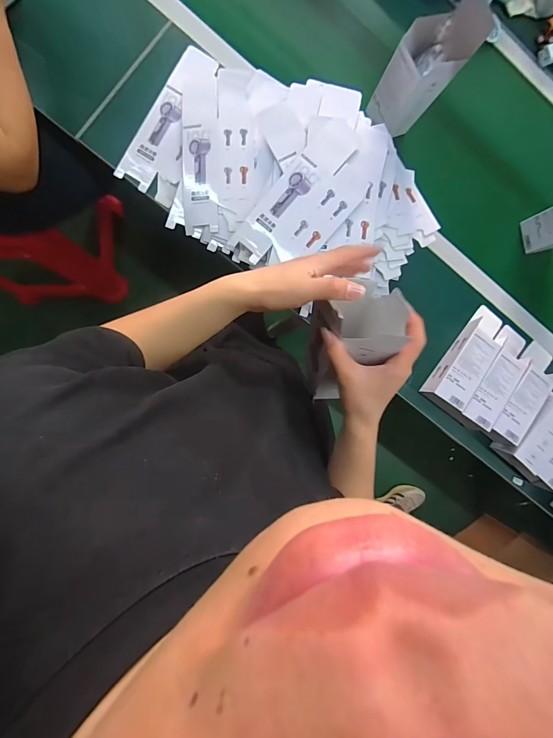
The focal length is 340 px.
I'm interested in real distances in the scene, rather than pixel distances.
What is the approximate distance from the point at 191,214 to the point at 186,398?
1.646 ft

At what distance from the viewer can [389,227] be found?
647 millimetres

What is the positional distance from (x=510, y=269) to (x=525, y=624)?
41.47 inches

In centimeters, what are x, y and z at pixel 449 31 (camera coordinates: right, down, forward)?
(27.1, -53.0, 54.1)

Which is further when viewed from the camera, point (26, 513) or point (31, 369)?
point (31, 369)

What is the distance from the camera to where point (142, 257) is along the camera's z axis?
4.664ft

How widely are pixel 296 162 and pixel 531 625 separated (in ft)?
2.228

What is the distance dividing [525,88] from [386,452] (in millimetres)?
1464

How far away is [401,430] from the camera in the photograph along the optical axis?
5.587 ft

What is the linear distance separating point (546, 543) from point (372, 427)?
1555 millimetres

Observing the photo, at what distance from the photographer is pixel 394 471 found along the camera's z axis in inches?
69.70

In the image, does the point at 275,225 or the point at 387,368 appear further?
the point at 275,225

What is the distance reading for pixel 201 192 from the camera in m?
0.649

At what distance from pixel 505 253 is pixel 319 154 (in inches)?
23.94

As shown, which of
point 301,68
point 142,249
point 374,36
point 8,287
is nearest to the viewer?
point 374,36

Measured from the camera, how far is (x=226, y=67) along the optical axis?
651 mm

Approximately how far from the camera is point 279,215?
24.36 inches

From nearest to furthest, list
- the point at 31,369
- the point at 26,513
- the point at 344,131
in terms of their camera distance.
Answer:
the point at 26,513, the point at 31,369, the point at 344,131

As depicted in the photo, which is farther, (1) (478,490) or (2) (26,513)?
(1) (478,490)

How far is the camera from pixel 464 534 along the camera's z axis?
5.143 ft

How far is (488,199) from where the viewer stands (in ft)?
2.936

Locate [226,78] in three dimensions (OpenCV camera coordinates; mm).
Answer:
(-93, -540, 642)

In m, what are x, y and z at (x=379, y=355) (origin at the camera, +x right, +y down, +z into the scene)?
(0.119, -0.016, 0.399)
